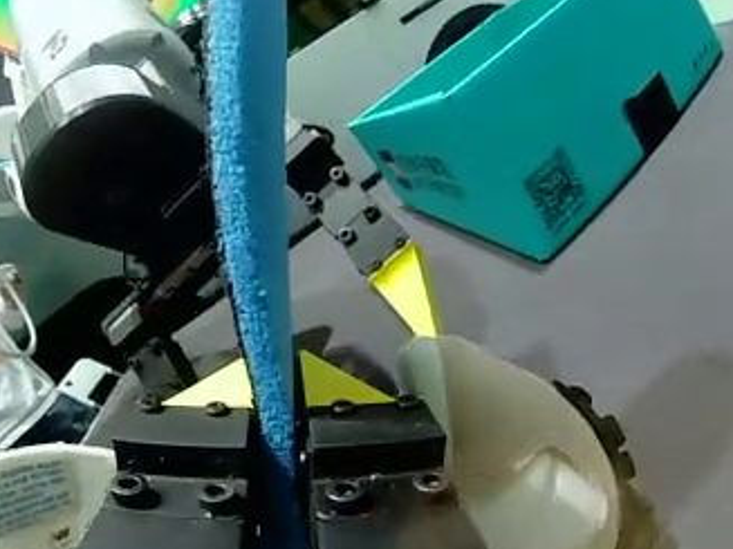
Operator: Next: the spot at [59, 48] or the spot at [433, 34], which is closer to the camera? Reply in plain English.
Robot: Of the spot at [59, 48] and the spot at [433, 34], the one in front from the camera's view is the spot at [59, 48].
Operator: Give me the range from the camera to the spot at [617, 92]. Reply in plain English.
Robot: In this image, the depth of the spot at [617, 92] is roughly 12.0 inches.
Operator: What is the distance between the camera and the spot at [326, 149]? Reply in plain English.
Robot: The z-distance from the camera to the spot at [326, 149] is 6.8 inches.
